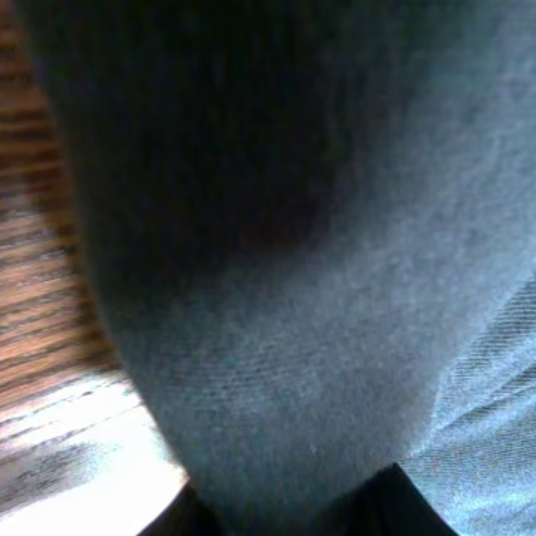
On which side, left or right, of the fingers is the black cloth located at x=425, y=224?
Right!
